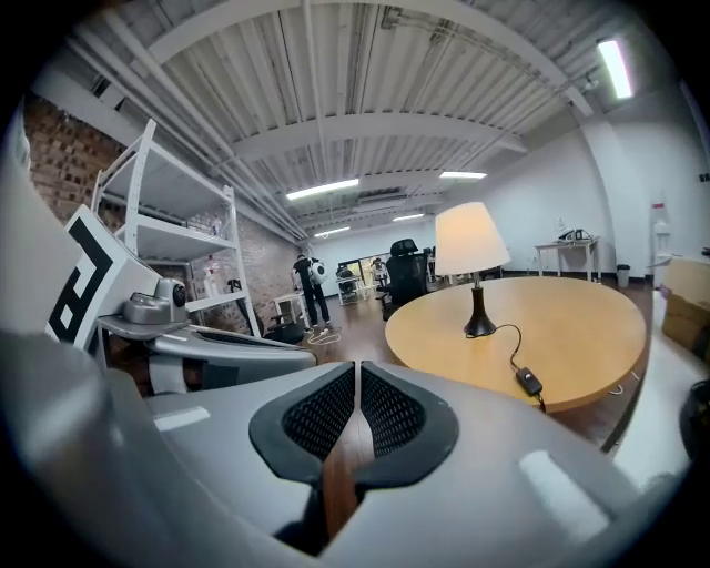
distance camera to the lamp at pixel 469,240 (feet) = 1.2
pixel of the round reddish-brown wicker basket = Not in this picture
